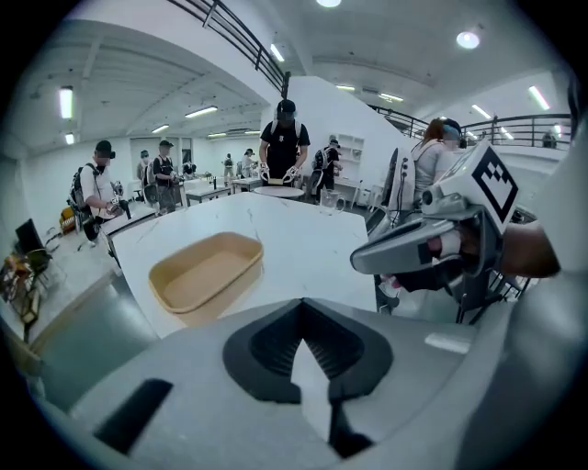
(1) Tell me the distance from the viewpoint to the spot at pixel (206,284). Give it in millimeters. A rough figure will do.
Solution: Roughly 203mm.
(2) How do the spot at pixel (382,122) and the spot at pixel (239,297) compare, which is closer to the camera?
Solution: It's the spot at pixel (239,297).
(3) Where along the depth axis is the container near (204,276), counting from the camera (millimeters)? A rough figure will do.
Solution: Roughly 216mm from the viewpoint.
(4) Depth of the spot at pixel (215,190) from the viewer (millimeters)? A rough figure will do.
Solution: 1991mm.
